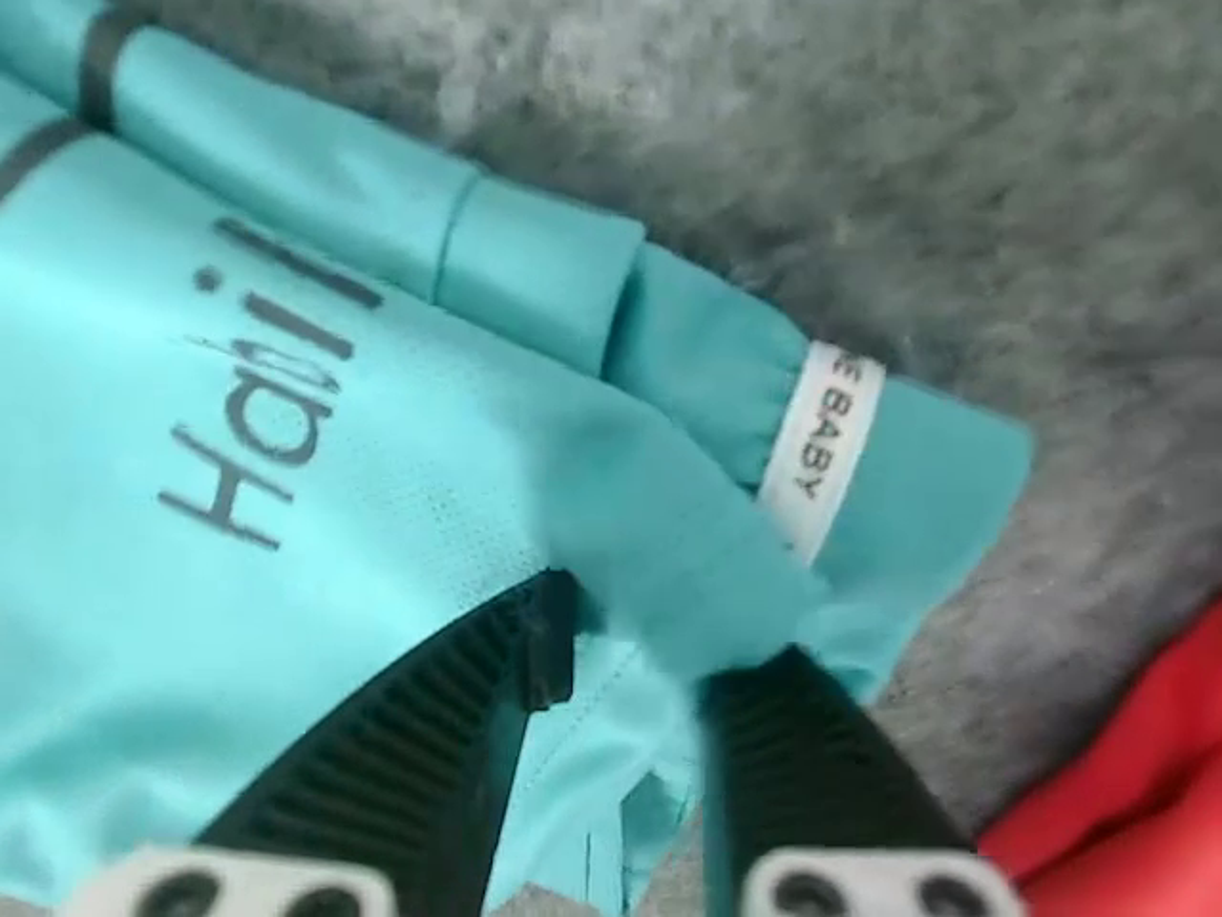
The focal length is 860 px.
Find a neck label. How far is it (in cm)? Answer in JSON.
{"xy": [818, 449], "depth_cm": 12.3}
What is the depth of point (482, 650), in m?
0.111
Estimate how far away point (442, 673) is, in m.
0.105
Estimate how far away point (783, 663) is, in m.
0.110
